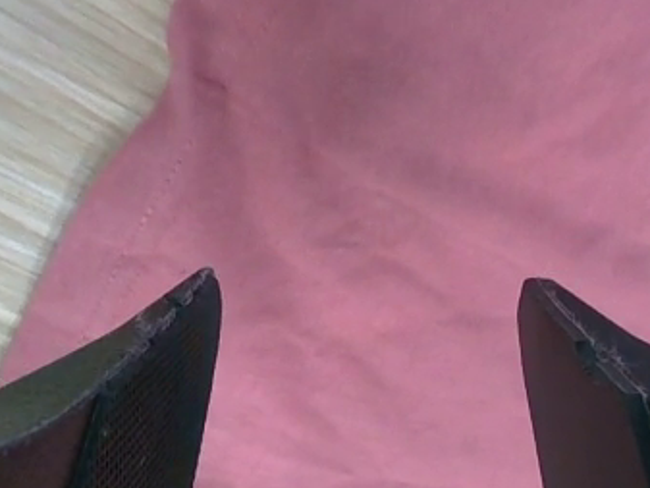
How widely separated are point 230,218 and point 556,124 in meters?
0.092

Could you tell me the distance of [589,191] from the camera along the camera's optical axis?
0.214 meters

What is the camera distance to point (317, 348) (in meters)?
0.224

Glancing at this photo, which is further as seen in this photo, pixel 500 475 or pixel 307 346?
pixel 500 475

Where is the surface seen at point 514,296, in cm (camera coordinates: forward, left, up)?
(22.6, -5.7, -1.6)

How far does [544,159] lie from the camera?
0.681 feet

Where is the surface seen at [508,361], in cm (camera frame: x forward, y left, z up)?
(23.7, -5.8, -3.7)

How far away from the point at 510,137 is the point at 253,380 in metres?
0.101

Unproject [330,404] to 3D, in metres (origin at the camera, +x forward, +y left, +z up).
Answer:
(0.233, -0.002, -0.048)

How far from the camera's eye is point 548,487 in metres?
0.125

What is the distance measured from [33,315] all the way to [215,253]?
0.050 meters

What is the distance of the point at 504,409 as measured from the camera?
245mm

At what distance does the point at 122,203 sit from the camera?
0.196 m

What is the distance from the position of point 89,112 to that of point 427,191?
0.291 feet

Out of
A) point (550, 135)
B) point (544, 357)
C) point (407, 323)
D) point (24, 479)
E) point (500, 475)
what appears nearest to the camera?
point (24, 479)

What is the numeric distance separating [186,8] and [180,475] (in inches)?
4.18

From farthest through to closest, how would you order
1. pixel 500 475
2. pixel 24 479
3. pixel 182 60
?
pixel 500 475 → pixel 182 60 → pixel 24 479

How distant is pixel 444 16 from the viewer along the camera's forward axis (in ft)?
0.610

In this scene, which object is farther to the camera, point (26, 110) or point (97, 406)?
point (26, 110)

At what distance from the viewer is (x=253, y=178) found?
0.649 feet

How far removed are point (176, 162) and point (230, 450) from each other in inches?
3.66

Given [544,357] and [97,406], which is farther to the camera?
[544,357]

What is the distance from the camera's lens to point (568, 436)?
0.111 metres
